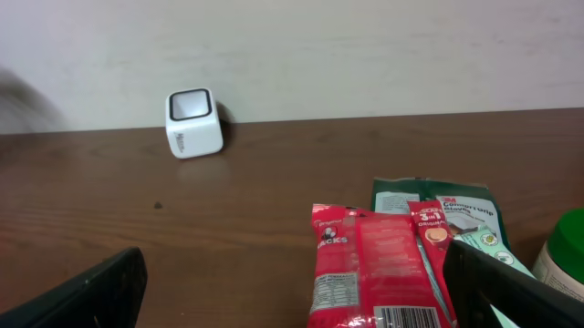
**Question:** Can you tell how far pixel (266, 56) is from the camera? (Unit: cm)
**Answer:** Roughly 54.9 centimetres.

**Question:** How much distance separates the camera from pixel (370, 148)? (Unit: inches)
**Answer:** About 19.4 inches from the camera.

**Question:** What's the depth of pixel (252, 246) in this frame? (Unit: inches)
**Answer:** That's 12.9 inches.

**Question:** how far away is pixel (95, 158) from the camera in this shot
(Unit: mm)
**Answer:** It's roughly 546 millimetres from the lens.

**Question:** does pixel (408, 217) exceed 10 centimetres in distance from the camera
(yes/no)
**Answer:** yes

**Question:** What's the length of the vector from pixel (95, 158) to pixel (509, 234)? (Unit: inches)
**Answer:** My estimate is 25.4 inches.

